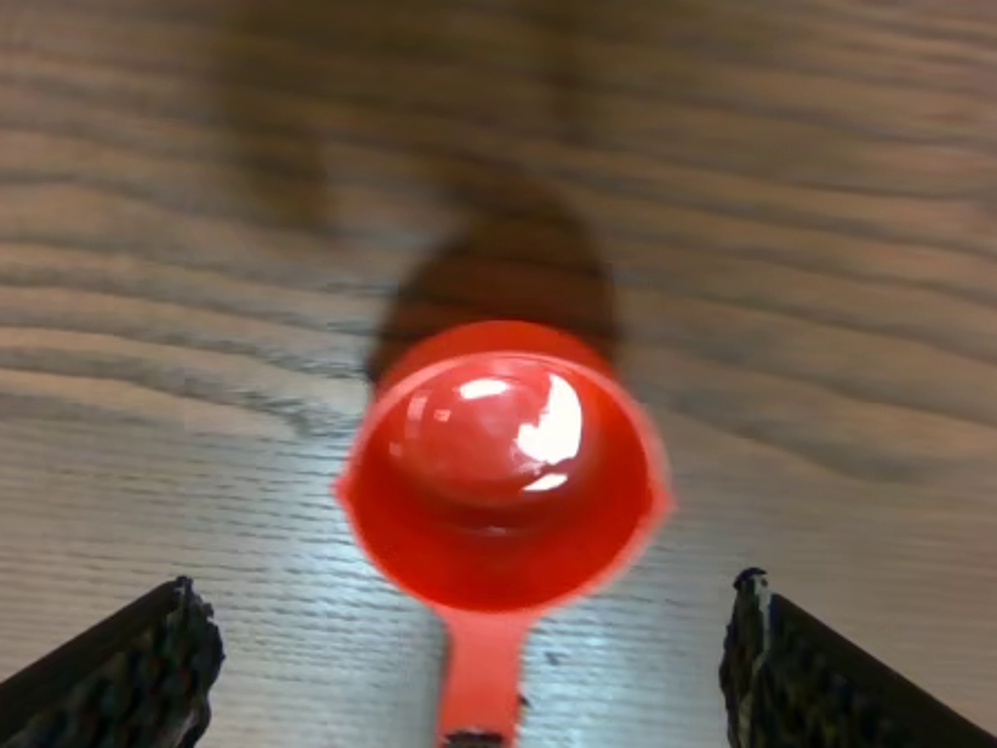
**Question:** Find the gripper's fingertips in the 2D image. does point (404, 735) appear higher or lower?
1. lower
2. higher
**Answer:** 1.

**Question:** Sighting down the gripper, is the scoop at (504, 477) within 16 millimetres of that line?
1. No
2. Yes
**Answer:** 1.

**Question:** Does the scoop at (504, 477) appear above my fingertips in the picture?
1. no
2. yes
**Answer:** 2.

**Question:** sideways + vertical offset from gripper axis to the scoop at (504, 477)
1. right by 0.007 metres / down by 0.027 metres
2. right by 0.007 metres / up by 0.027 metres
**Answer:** 1.

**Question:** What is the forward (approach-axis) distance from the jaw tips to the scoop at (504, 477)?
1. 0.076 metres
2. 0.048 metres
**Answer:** 1.

